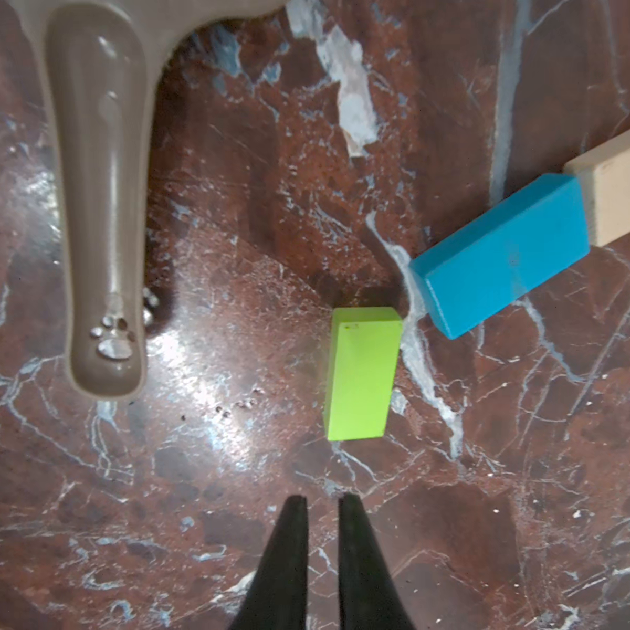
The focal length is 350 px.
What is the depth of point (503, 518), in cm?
20.9
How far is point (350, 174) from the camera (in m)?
0.116
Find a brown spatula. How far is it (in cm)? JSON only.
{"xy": [103, 218], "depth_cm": 8.8}
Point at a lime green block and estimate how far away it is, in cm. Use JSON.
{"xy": [362, 375], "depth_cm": 13.3}
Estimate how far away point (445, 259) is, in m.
0.120
